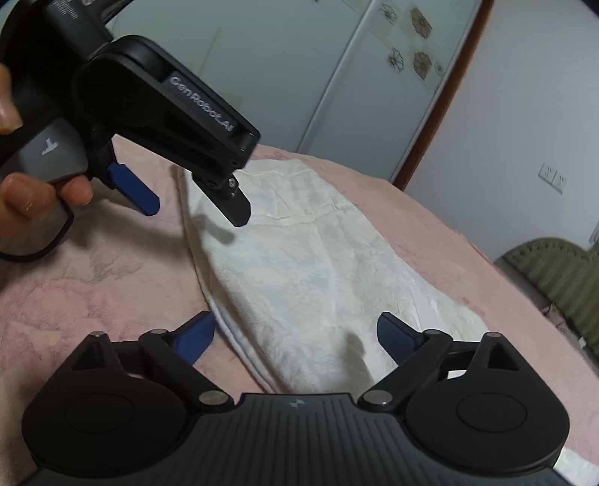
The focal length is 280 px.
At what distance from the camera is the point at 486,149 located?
123.2cm

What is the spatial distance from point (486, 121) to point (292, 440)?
1769 millimetres

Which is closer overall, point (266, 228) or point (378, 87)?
point (266, 228)

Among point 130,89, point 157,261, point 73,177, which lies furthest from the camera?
point 157,261

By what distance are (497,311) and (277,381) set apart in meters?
0.436

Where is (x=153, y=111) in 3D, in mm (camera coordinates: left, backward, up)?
(56, -86, 54)

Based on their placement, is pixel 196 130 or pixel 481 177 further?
pixel 481 177

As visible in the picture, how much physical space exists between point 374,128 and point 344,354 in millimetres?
1277

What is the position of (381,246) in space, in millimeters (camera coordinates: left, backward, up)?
(-88, -285, 6)

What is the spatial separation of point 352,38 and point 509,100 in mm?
1061

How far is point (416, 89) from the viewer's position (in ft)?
3.882

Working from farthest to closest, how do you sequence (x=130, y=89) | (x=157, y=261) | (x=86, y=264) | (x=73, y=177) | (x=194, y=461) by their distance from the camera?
1. (x=157, y=261)
2. (x=86, y=264)
3. (x=73, y=177)
4. (x=130, y=89)
5. (x=194, y=461)

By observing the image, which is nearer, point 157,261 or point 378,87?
point 157,261

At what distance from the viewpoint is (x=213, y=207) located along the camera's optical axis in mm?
201

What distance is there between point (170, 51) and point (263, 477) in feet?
2.619

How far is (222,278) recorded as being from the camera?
0.471ft

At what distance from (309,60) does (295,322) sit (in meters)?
0.914

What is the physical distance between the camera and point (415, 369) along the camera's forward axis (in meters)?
0.068

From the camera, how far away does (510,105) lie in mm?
1072

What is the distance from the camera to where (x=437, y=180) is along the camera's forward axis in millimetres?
1467

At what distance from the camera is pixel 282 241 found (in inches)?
8.61

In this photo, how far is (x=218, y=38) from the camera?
561 mm

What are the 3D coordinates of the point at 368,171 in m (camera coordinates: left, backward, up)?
(-0.373, -1.395, 0.425)
